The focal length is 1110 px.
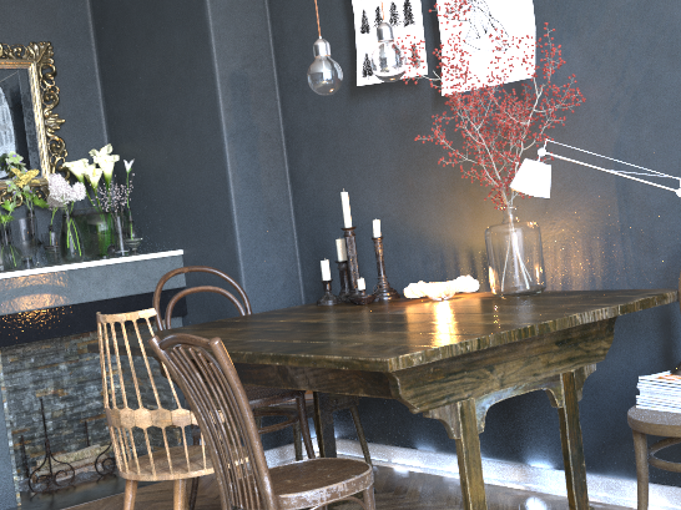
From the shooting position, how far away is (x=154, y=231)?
17.6ft

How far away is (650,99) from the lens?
3.30 metres

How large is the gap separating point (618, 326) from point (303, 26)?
1986 millimetres

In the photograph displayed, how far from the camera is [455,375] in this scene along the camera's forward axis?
9.20 ft

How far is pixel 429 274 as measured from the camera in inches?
167

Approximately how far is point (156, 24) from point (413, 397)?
115 inches

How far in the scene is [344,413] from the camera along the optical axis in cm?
480

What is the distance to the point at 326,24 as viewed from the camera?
4.57m

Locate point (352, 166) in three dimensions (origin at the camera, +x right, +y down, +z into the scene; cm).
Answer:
(5, -36, 455)

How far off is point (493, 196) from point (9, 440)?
2.30 m

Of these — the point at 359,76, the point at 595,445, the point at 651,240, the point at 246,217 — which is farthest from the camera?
the point at 246,217

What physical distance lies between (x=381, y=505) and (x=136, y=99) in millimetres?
2399

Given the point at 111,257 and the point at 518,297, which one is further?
the point at 111,257

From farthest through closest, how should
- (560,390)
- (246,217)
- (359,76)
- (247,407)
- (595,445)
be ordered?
(246,217) > (359,76) > (595,445) > (560,390) > (247,407)

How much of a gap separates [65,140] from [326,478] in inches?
126

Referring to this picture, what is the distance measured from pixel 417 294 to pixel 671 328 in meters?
0.84

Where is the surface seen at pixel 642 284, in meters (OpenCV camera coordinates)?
(0.95, 0.09, 3.41)

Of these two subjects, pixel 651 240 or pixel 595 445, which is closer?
pixel 651 240

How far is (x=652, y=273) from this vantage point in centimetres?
337

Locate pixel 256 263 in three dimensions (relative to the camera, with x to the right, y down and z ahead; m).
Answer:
(-0.36, 0.04, 4.81)

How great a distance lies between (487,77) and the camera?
3.69 metres

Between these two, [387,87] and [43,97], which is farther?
[43,97]

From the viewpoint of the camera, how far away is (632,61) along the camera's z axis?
10.9ft
